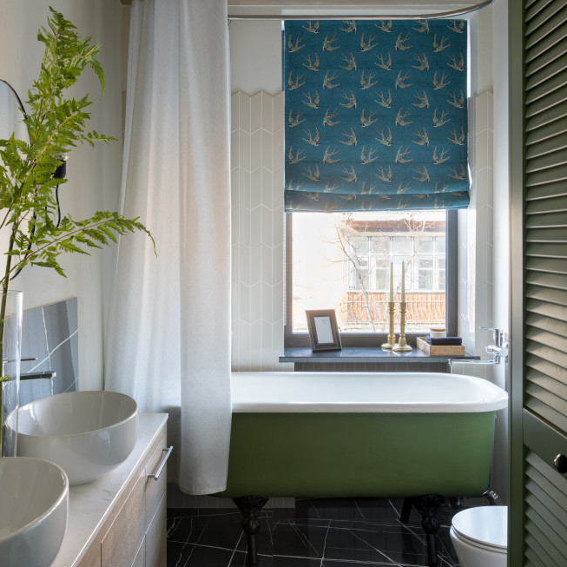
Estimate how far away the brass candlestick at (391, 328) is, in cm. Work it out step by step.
Edge pixels: (393, 301), (385, 349)
Actual span ≈ 27.7 cm
Span in the image = √((393 − 385)² + (349 − 301)²) = 49 px
Focal length ≈ 650 px
Distance from the camera = focal length × actual span / span in the image = 650 × 27.7 / 49 = 367.4 cm
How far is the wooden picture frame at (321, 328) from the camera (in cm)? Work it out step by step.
Edge pixels: (320, 309), (327, 351)
Actual span ≈ 23.9 cm
Span in the image = √((327 − 320)² + (351 − 309)²) = 43 px
Distance from the camera = focal length × actual span / span in the image = 650 × 23.9 / 43 = 361.3 cm
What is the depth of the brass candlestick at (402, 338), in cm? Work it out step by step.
Edge pixels: (402, 302), (402, 352)
Actual span ≈ 28.2 cm
Span in the image = 352 − 302 = 50 px
Distance from the camera = focal length × actual span / span in the image = 650 × 28.2 / 50 = 366.6 cm
